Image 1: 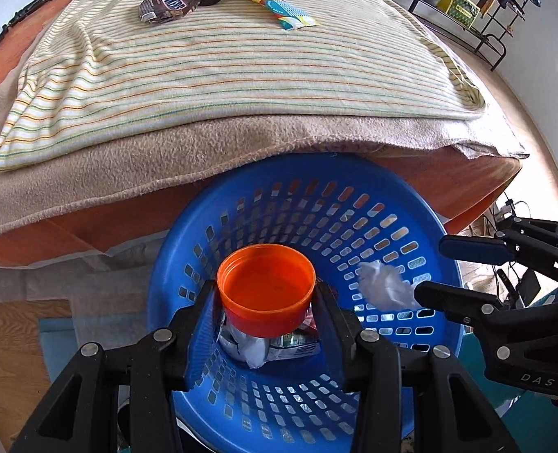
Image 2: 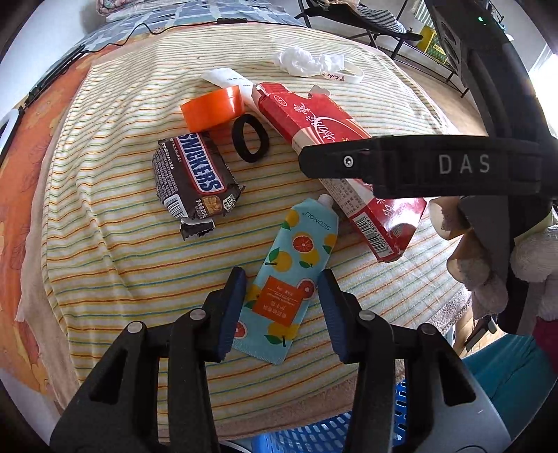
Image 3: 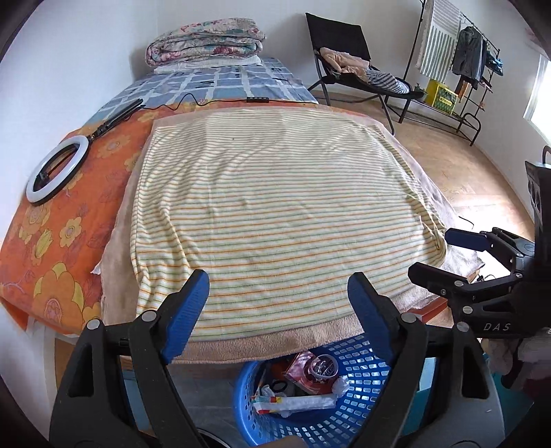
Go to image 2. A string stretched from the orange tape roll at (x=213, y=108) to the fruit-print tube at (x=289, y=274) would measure 4.5 inches.
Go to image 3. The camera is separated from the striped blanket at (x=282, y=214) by 11.6 inches.
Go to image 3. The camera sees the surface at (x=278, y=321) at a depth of 8.1 inches.
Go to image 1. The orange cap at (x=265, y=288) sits 5.0 inches from the camera.
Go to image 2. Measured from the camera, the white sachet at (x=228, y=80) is 6.5 inches away.
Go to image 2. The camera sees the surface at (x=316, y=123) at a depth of 5.1 inches.
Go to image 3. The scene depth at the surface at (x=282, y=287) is 9.2 inches.
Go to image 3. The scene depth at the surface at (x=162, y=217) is 10.4 inches.
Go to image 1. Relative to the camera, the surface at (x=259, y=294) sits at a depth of 4.9 inches.
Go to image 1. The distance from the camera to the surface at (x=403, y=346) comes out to 8.6 inches.
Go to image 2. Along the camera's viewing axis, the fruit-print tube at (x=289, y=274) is 4.7 inches out.
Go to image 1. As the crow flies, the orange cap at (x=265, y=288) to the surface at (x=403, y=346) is 7.5 inches.
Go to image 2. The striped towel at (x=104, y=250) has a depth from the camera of 3.9 inches.
